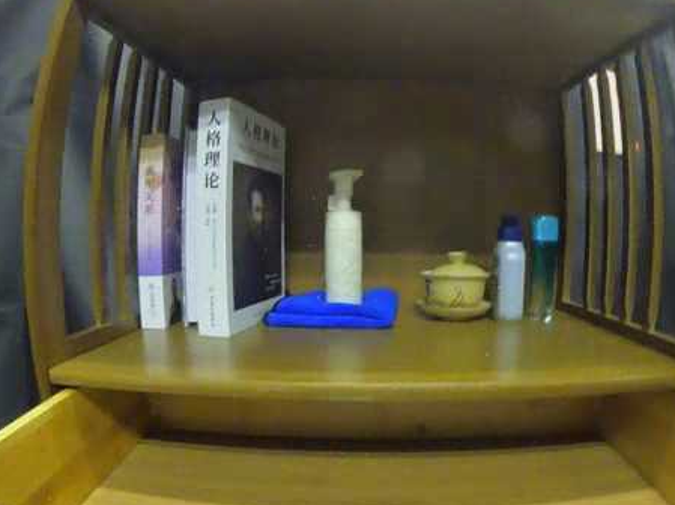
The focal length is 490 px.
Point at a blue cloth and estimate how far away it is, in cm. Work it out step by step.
Position in the image: (302, 310)
Opposite edges: (272, 308), (397, 308)
Span in the image = 397 - 272 = 125 px
Real span: about 14.1 cm
Distance from the camera = focal length * real span / span in the image = 490 * 14.1 / 125 = 55.3 cm
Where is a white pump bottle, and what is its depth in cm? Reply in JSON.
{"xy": [343, 220], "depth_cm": 56.7}
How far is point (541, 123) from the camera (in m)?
0.635
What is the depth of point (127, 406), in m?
0.438
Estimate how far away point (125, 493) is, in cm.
36.2
